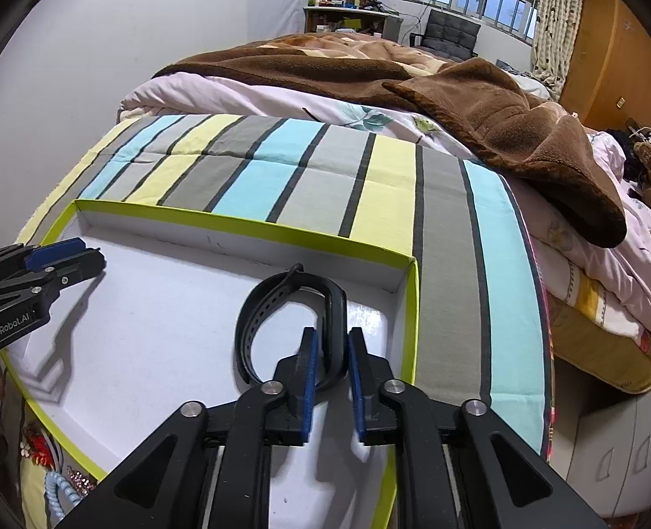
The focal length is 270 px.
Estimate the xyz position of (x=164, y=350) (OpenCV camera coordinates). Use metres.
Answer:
(-0.090, 0.047, 0.123)

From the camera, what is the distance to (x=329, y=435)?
0.352 feet

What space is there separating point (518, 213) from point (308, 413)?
24.7cm

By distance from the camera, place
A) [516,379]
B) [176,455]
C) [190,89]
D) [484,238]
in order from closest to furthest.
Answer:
[176,455] → [516,379] → [484,238] → [190,89]

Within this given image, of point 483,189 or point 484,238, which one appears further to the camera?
point 483,189

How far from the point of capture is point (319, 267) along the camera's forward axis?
0.477 ft

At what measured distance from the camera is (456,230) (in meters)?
0.19

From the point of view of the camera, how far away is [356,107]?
1.227 ft

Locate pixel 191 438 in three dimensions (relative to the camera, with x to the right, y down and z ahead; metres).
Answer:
(-0.033, 0.043, 0.048)

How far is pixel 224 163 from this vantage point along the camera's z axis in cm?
21.7

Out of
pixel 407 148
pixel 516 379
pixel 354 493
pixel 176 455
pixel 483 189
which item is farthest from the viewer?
pixel 407 148

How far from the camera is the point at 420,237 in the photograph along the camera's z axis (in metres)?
0.18

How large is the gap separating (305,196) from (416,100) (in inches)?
14.12

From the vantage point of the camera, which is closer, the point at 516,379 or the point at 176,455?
the point at 176,455

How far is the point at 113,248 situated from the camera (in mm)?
158

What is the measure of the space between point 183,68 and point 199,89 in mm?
160

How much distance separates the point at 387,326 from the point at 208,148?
0.23 m

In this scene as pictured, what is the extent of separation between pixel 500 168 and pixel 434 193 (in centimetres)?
21.1

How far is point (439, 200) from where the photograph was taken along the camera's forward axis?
20.8cm

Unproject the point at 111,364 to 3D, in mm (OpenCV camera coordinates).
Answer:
(-130, 59, 112)

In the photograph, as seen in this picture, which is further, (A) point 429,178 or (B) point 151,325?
(A) point 429,178

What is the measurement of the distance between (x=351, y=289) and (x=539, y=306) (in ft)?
0.46

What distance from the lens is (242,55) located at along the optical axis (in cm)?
50.8
